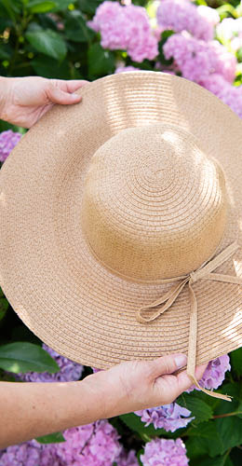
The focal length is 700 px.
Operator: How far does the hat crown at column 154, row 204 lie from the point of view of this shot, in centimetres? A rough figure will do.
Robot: roughly 80 centimetres
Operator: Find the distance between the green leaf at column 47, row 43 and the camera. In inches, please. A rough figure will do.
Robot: roughly 49 inches
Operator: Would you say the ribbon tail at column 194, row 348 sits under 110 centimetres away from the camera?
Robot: yes
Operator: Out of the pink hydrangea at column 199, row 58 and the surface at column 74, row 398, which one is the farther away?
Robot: the pink hydrangea at column 199, row 58
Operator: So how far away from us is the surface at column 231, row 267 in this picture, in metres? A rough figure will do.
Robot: roughly 0.86 metres
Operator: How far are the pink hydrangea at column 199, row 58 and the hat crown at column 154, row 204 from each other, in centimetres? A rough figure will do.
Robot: roughly 53 centimetres
